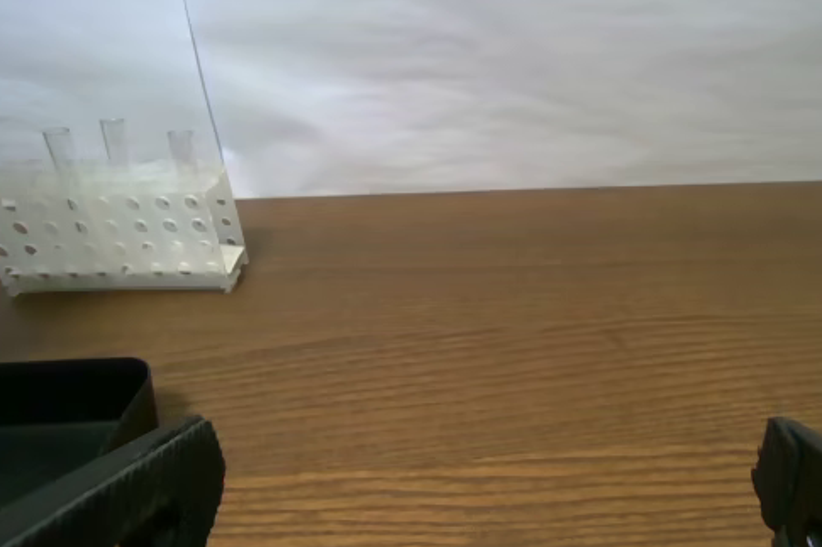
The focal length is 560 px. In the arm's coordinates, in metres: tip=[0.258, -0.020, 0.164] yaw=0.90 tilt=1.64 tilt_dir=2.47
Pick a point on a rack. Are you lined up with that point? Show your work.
Rack: at (109, 224)
Going straight down, the gripper lands: below the picture
Gap right in the picture ≈ -0.311 m
Gap up in the picture ≈ 0.295 m
Picture right, in the arm's axes = (cos(yaw), sin(yaw)) = (cos(0.90), sin(0.90)) = (0.622, 0.783)
Picture up, in the arm's axes = (-sin(yaw), cos(yaw)) = (-0.783, 0.622)
Move = gap right × picture right + gap up × picture up = -0.311 × (0.622, 0.783) + 0.295 × (-0.783, 0.622) = (-0.424, -0.060) m
Target = tip + move = (0.258, -0.020) + (-0.424, -0.060) = (-0.166, -0.080) m
Distance to move = √((-0.424)² + (-0.060)²) = 0.428 m
Lined up (within 0.02 m)? 0.428 ≥ 0.02, so no
